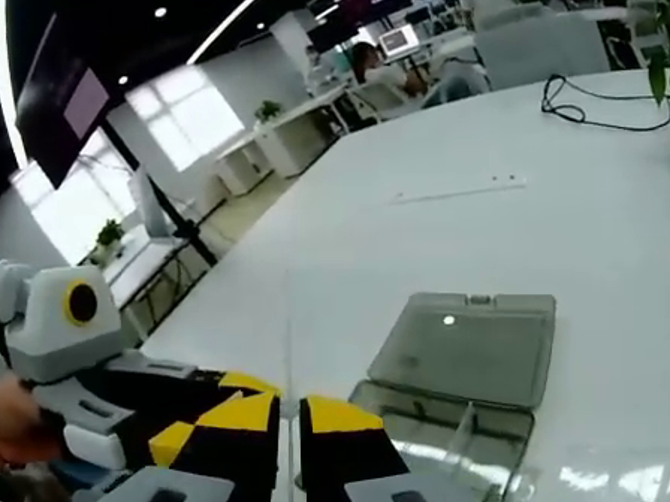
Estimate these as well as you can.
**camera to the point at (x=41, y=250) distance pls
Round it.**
It's 312 cm away.

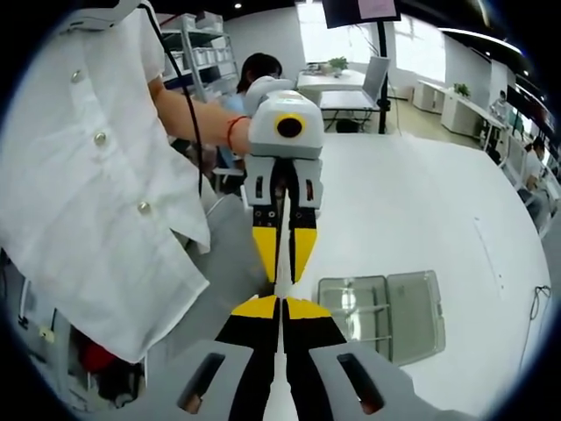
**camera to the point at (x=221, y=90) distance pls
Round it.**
It's 233 cm away.

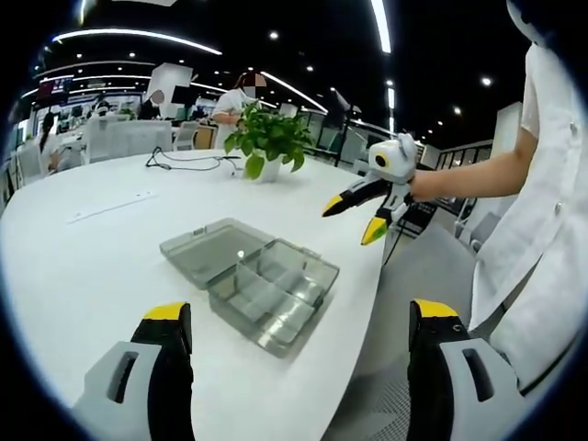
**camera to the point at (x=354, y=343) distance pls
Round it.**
It's 22 cm away.

